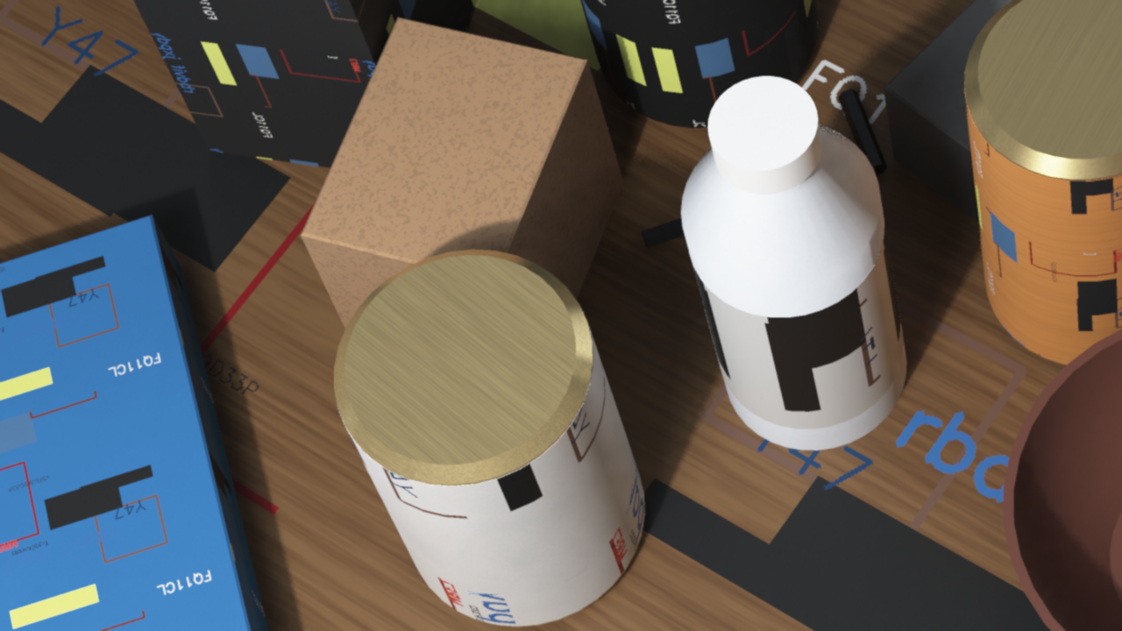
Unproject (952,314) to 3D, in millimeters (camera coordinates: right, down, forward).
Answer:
(122, 0, 1009)

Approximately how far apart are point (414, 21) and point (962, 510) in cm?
22.5

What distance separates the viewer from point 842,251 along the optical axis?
90.4cm

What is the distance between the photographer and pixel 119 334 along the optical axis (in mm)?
1013

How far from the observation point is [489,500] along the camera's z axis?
0.900m

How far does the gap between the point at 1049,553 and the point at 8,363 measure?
328 millimetres

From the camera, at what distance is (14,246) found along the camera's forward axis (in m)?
1.079

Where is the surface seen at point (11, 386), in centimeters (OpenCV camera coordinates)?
(-17.1, 2.2, 101.1)

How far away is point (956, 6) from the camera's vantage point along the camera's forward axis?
3.483 feet

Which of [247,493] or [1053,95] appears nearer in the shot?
[1053,95]

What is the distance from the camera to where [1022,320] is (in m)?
0.979

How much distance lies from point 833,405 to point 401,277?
0.463 ft

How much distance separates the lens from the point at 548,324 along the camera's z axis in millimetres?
904

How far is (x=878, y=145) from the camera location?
1038 mm

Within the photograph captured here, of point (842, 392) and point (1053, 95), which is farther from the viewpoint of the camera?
point (842, 392)

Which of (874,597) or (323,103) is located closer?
(874,597)

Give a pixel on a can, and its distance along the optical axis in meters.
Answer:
[492,436], 0.891 meters

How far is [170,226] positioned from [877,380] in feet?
0.822
